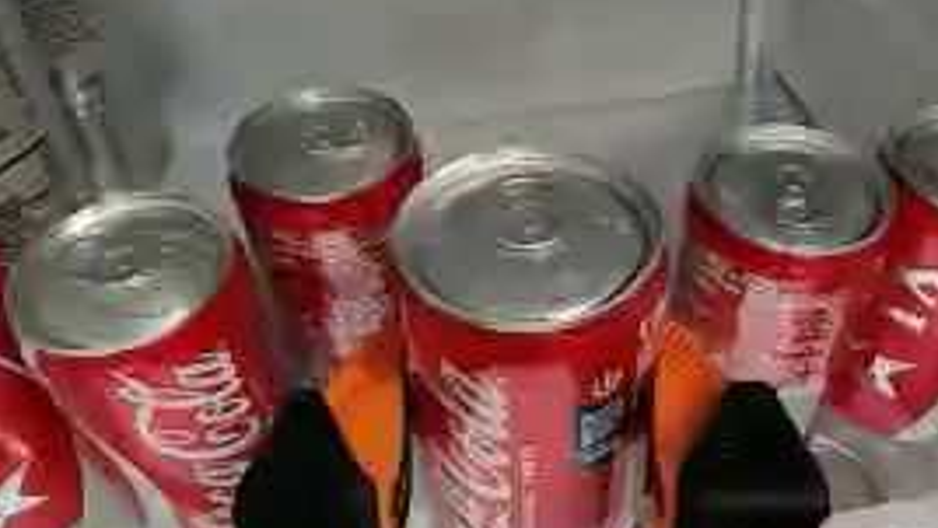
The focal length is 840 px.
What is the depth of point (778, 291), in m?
0.223
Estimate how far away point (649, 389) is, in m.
0.174
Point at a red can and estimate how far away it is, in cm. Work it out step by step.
Location: (505, 491)
Edges: (414, 375), (649, 375)
Span in pixels = 649 - 414 = 235 px
Physical span ≈ 4.6 cm
Distance from the camera = focal length × physical span / span in pixels = 840 × 4.6 / 235 = 16.4 cm
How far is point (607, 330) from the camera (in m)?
0.152
